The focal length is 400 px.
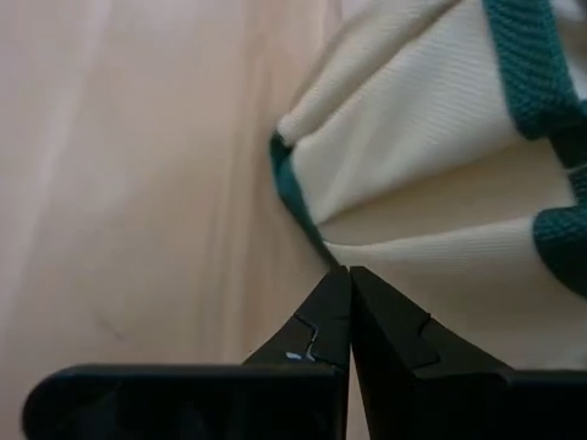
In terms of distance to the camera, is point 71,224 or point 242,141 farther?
point 242,141

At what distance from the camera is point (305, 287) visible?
0.506 ft

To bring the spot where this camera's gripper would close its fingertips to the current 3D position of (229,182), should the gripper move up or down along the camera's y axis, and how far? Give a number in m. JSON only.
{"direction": "up", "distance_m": 0.033}

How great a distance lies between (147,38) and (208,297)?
0.299ft

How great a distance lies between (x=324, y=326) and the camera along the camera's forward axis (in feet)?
0.23

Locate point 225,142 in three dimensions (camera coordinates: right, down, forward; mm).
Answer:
(-25, -29, 148)

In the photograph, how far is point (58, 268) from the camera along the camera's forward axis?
0.11 meters

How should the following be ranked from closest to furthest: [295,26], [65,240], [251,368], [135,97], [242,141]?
[251,368] → [65,240] → [135,97] → [242,141] → [295,26]

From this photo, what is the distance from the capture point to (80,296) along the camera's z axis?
0.11 metres

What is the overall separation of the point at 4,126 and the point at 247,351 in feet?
0.31

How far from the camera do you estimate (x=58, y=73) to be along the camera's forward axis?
0.12 metres

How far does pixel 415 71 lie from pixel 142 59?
0.09 meters

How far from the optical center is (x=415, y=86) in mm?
110

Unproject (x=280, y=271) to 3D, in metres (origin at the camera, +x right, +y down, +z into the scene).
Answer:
(-0.005, 0.020, 0.149)

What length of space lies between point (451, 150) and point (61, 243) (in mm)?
109

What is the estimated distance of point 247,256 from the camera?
0.465ft

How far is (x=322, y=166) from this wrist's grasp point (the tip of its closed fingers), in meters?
0.05

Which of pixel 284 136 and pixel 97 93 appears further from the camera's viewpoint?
pixel 284 136

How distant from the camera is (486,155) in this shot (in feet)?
0.35

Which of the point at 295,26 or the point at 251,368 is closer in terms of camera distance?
the point at 251,368

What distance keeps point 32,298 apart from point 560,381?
11.1 cm

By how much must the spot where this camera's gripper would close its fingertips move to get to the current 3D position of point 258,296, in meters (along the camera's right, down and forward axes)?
(-0.028, 0.007, 0.032)

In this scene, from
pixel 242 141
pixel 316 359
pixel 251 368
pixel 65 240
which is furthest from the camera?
pixel 242 141

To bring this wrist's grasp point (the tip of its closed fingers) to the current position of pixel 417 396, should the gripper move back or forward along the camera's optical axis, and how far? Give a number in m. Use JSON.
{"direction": "back", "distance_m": 0.054}

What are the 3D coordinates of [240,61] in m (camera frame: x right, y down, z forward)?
(-0.021, -0.064, 0.162)

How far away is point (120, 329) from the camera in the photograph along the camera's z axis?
111 millimetres

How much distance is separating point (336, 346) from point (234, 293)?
76 millimetres
